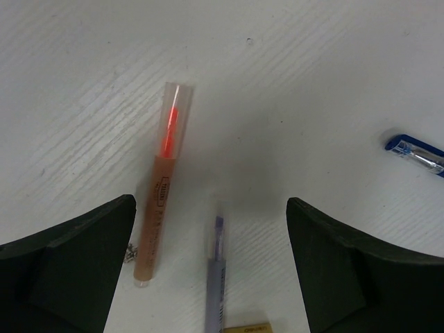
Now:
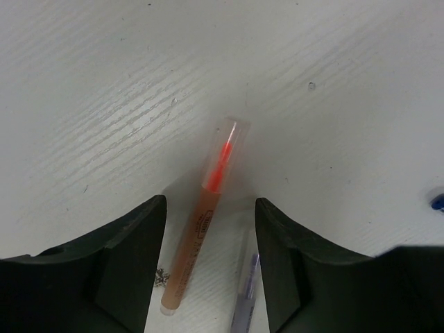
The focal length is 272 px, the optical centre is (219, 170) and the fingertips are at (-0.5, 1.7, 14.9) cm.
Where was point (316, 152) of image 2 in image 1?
[264, 108]
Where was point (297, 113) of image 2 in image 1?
[240, 70]
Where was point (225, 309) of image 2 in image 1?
[200, 276]
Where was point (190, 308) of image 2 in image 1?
[163, 277]
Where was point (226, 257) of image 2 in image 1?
[191, 223]
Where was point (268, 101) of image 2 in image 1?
[208, 62]
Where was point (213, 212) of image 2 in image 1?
[170, 178]
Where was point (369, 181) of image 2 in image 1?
[321, 131]
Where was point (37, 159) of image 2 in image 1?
out of view
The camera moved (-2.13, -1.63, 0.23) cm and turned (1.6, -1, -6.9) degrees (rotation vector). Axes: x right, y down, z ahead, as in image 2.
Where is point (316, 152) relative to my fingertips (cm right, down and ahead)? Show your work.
Match in image 1: (264, 108)
Lens distortion: small
Without the rotation = (264, 108) rotated by (-1.6, 1, 6.9) degrees = (275, 122)
Disparity in x = 275 - 316 = -41 px
Pixels from centre = 275 - 219 = 56 px
Depth = (focal length · move right - pixels from centre · move ahead) / disparity = (272 · (-2.13) - 56 · 0.23) / (-41) = (-579.36 - 12.88) / (-41) = -592.24 / (-41) = 14.4 cm
Right of the camera = (x - centre x) · depth / focal length = (316 - 219) · 14.4 / 272 = 5.1 cm
Down from the camera = (y - centre y) · depth / focal length = (152 - 170) · 14.4 / 272 = -1.0 cm
Offset = (right, down, depth) - fingertips = (5.1, -1.0, 14.4) - (-0.5, 1.7, 14.9) = (5.6, -2.7, -0.5) cm
If I closed now, would that point be between the fingertips? no
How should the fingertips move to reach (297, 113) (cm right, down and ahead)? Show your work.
Match in image 1: (240, 70)
Lens distortion: small
Without the rotation = (240, 70) rotated by (-1.6, 1, 6.9) degrees = (256, 82)
Disparity in x = 256 - 297 = -41 px
Pixels from centre = 256 - 219 = 37 px
Depth = (focal length · move right - pixels from centre · move ahead) / disparity = (272 · (-2.13) - 37 · 0.23) / (-41) = (-579.36 - 8.51) / (-41) = -587.87 / (-41) = 14.3 cm
Right of the camera = (x - centre x) · depth / focal length = (297 - 219) · 14.3 / 272 = 4.1 cm
Down from the camera = (y - centre y) · depth / focal length = (113 - 170) · 14.3 / 272 = -3.0 cm
Offset = (right, down, depth) - fingertips = (4.1, -3.0, 14.3) - (-0.5, 1.7, 14.9) = (4.6, -4.7, -0.6) cm
If I closed now, would that point be between the fingertips? no
